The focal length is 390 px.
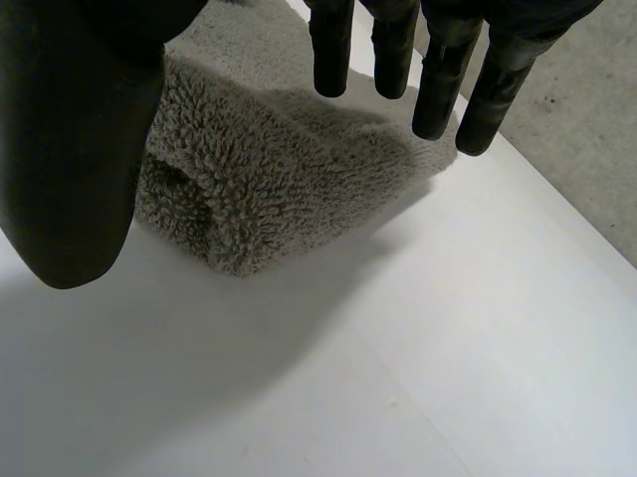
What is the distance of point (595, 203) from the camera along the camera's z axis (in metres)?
0.553

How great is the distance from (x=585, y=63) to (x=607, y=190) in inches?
6.90

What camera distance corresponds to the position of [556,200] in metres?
0.538

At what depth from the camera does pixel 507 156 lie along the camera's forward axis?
1.764 feet

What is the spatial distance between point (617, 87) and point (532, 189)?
0.169 meters

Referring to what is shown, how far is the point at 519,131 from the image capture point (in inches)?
23.00

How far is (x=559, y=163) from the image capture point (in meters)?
0.565

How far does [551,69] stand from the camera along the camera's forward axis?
0.541 metres

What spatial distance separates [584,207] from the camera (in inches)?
22.12

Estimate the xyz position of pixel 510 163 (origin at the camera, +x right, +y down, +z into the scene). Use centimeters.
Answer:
(26.4, -9.7, 52.7)

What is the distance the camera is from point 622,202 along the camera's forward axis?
1.756 feet

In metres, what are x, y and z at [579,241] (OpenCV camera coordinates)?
(0.328, 0.008, 0.482)

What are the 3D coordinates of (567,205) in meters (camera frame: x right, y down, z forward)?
(0.355, -0.042, 0.546)

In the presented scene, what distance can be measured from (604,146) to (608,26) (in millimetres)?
151

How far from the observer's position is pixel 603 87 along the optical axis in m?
0.514
